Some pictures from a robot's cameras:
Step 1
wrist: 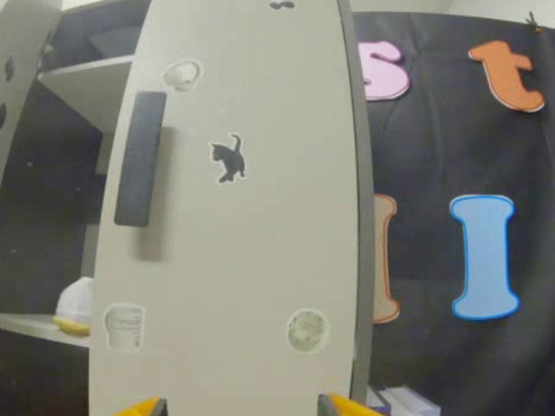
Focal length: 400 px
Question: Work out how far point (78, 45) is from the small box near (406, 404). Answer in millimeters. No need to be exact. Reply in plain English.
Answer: The distance is about 878 millimetres.

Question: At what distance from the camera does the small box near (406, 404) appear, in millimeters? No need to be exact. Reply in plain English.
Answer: Estimated at 405 millimetres.

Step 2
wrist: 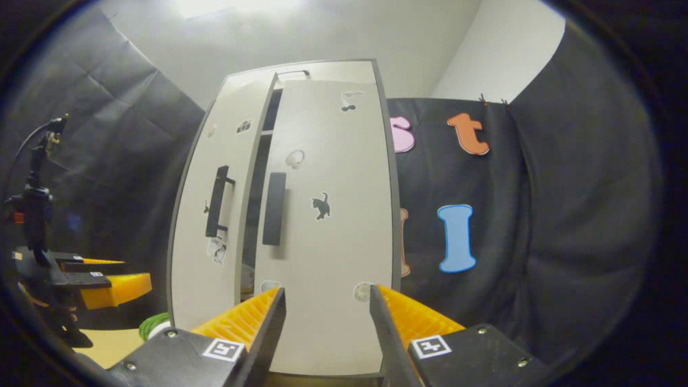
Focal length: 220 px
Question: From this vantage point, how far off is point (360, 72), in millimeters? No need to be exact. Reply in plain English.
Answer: About 594 millimetres from the camera.

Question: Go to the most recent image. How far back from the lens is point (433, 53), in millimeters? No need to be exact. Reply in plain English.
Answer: About 1702 millimetres from the camera.

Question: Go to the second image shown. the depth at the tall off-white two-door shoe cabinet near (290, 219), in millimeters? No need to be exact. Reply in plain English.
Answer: Somewhere near 409 millimetres.

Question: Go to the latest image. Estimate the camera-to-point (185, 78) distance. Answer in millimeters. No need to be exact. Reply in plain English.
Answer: Somewhere near 1562 millimetres.

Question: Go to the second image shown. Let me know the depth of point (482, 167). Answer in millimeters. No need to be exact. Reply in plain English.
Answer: Its depth is about 847 millimetres.

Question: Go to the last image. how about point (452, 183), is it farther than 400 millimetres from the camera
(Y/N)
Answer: Y

